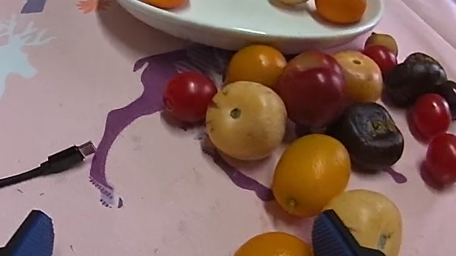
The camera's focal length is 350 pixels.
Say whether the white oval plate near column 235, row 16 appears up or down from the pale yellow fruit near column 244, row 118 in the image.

Up

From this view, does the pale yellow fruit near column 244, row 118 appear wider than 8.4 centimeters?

No

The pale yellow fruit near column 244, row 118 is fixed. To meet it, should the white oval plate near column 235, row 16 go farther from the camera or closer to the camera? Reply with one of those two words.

Closer

